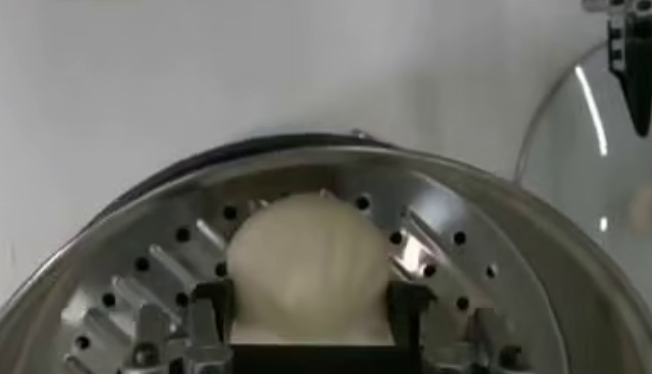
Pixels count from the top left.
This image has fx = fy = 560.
the spot at (5, 249) camera range: 0.38 m
the spot at (124, 110) distance from lens: 0.39 m
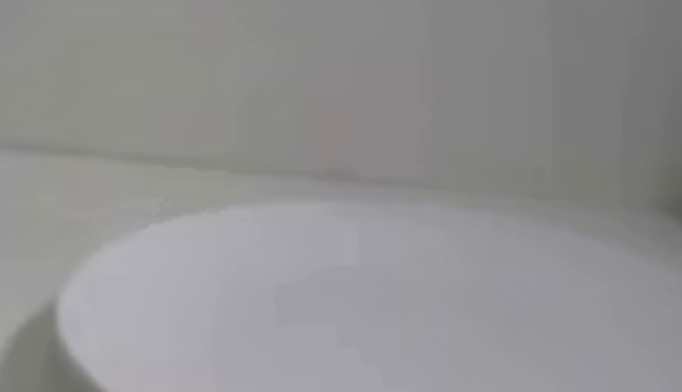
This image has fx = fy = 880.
the spot at (441, 74) camera range: 0.71 m
the spot at (406, 217) distance from lens: 0.52 m
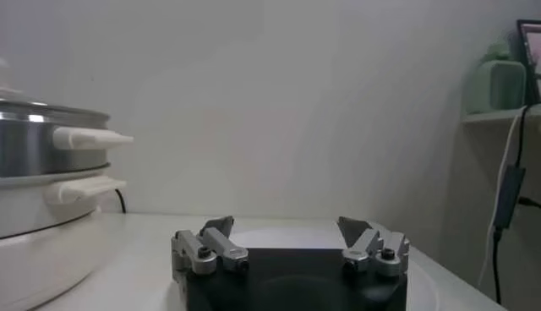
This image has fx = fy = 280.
the spot at (84, 231) camera range: 0.35 m
the spot at (246, 61) distance from lens: 0.70 m
